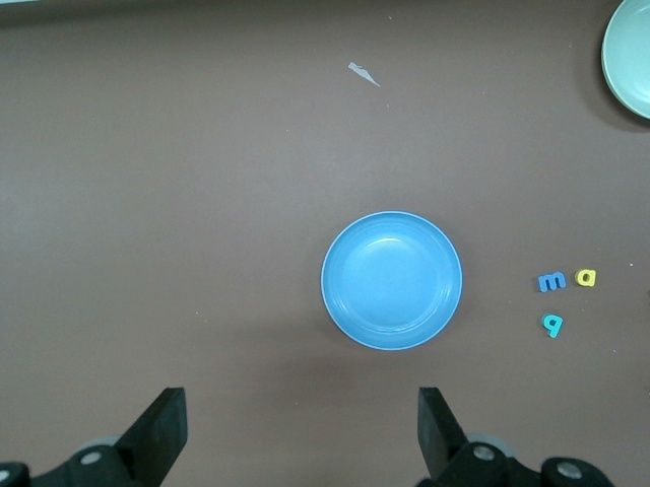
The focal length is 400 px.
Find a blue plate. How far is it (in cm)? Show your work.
Position in the image: (391, 278)
Edges: (342, 231), (440, 329)
Size in the image = sqrt((440 - 342)**2 + (329 - 231)**2) = 139 px
Actual size ~ 19.5 cm
Depth = focal length * actual size / size in the image = 400 * 19.5 / 139 = 56.1 cm
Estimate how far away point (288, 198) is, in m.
0.576
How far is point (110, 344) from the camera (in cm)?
59.5
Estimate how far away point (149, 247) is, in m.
0.586
